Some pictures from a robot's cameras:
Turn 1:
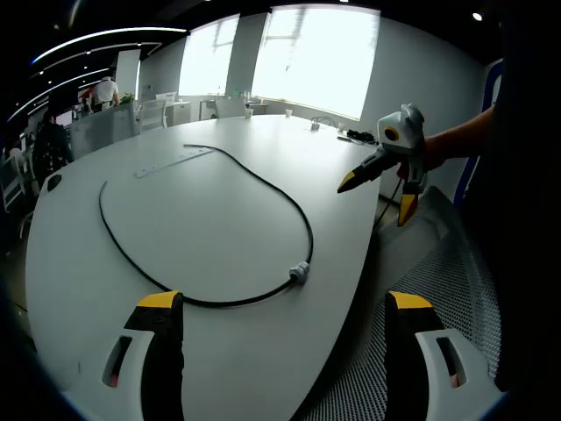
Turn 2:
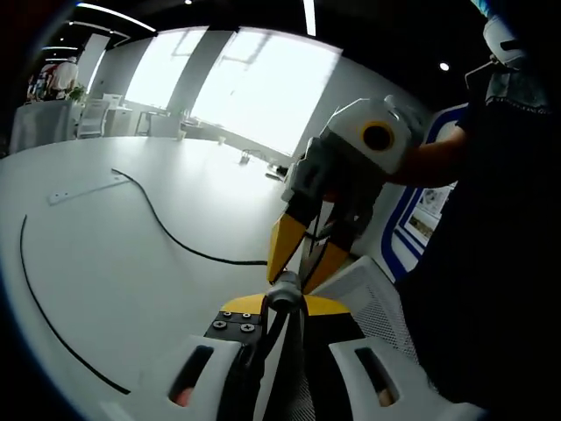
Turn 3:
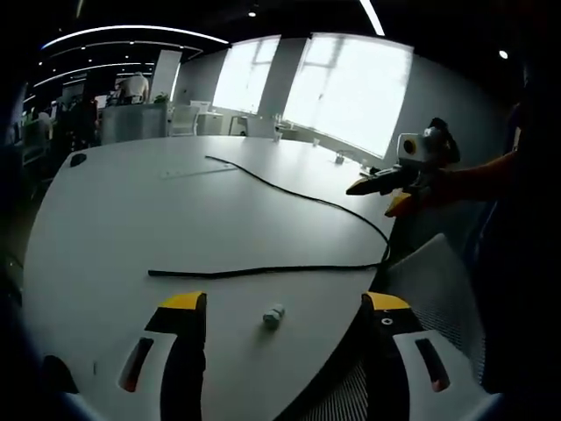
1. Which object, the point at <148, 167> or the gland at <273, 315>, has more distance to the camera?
The point at <148, 167>.
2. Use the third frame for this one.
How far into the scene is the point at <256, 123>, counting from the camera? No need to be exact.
1555 mm.
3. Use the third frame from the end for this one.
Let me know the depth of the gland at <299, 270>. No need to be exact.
246 mm.
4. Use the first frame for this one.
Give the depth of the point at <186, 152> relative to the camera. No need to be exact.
589 mm.
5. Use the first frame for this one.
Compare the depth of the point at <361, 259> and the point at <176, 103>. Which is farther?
The point at <176, 103>.
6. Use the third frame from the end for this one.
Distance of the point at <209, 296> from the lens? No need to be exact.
210 mm.
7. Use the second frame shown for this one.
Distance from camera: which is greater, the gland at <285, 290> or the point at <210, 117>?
The point at <210, 117>.
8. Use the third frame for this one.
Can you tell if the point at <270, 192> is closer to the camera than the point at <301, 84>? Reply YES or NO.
YES.
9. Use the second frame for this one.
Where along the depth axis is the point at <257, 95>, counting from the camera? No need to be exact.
2381 mm.
